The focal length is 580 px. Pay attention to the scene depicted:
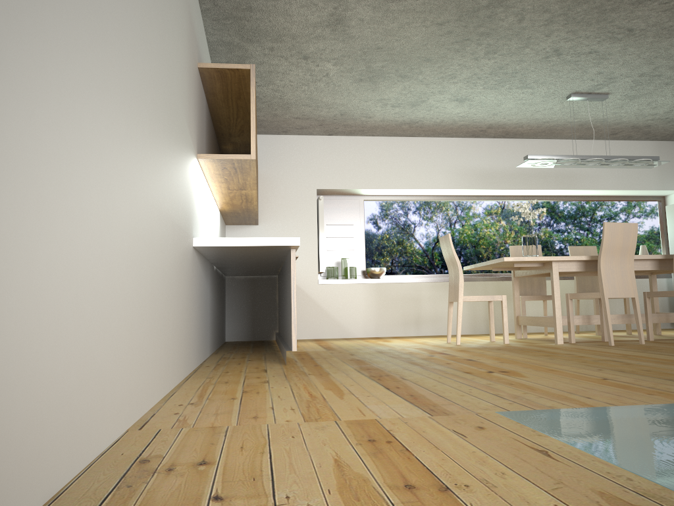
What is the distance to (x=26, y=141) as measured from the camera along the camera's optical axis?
1.04 meters

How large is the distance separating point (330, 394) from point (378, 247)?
201 inches

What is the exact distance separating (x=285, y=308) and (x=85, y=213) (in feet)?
10.8

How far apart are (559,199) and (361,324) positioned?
128 inches

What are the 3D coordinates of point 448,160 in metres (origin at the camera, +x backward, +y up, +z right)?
(-7.31, 0.94, 1.40)

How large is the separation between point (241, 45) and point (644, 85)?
154 inches

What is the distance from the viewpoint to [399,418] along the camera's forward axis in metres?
1.89

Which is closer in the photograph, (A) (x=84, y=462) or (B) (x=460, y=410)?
(A) (x=84, y=462)

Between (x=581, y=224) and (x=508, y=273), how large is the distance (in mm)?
1269

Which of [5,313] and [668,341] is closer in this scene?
[5,313]

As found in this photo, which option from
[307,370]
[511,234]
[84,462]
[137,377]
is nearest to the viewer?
[84,462]

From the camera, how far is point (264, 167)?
700 centimetres

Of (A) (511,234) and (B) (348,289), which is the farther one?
(A) (511,234)

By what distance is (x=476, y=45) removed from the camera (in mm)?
4756

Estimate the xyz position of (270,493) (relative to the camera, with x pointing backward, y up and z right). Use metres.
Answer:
(-1.14, -0.51, -0.13)

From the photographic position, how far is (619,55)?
4.99 m

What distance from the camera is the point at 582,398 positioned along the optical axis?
86.5 inches

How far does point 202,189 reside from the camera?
13.6 ft

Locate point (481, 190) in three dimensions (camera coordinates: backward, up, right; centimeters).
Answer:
(-734, 57, 182)

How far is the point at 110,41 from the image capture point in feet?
5.35

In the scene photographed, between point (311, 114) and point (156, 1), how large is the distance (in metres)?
4.06

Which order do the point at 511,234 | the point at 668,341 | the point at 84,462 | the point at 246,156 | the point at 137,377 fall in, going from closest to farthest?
the point at 84,462 < the point at 137,377 < the point at 246,156 < the point at 668,341 < the point at 511,234

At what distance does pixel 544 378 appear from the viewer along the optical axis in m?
2.80
